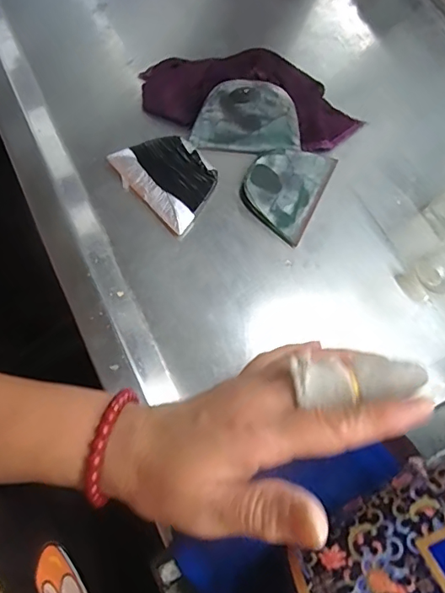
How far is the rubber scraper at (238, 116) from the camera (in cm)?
39.4
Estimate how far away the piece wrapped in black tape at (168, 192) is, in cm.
38.6
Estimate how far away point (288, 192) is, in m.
0.380
